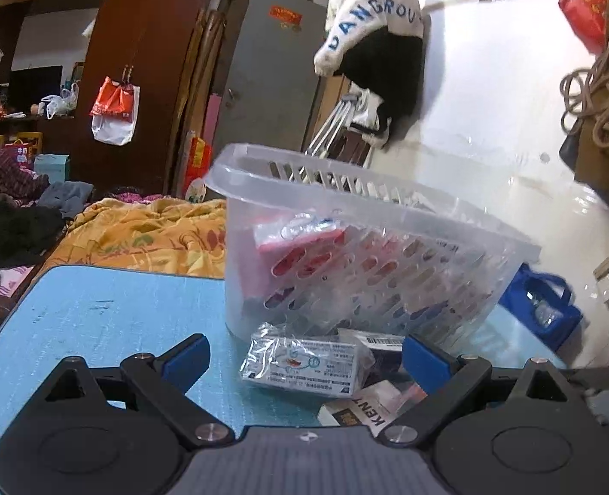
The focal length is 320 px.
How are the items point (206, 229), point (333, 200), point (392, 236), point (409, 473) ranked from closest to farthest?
point (409, 473)
point (333, 200)
point (392, 236)
point (206, 229)

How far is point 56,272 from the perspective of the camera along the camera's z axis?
238 mm

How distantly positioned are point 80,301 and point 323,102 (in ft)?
8.648

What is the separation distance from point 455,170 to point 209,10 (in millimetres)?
2294

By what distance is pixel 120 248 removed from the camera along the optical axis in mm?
799

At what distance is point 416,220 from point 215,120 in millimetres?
2493

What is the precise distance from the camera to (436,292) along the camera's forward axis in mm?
228

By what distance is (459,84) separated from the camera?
3.204ft

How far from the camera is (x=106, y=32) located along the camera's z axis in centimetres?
151.7

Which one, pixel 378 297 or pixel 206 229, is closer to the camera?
pixel 378 297

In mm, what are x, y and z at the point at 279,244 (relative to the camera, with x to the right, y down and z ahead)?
(-15, -2, 191)

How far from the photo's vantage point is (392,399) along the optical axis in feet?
0.580

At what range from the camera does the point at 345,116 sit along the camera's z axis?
170.4 centimetres

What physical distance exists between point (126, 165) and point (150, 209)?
1248mm

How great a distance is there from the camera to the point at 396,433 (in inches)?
2.28

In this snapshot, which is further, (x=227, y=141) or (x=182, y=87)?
(x=227, y=141)

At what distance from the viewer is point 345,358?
0.557 ft

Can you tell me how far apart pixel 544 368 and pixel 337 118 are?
1.857 meters

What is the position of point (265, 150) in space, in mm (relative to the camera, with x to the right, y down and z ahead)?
(-41, -102, 323)

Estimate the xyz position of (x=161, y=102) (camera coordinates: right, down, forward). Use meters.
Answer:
(-0.981, -1.016, 1.891)

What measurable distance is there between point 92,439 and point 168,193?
2469 millimetres

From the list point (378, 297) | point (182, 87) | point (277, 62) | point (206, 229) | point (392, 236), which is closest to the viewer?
point (392, 236)

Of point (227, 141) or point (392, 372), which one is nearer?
point (392, 372)
